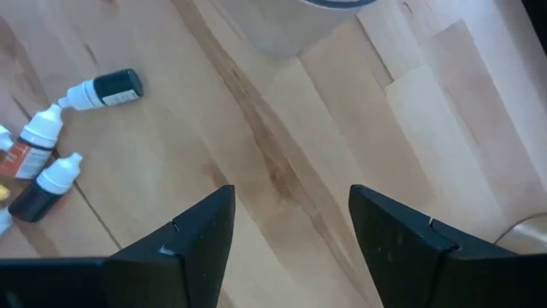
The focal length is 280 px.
Input: How much should the hand move up or down, in its own frame, to line up with the dark bottle at 106,88?
a. up 0.034 m
b. down 0.034 m
Output: a
Input: Horizontally speaking, is the dark bottle at 106,88 right of the tool tip?
a. No
b. Yes
Output: a
Input: Please estimate how far the dark bottle at 106,88 lies ahead of the gripper tips along its pointing axis.
a. 0.038 m
b. 0.075 m
Output: b
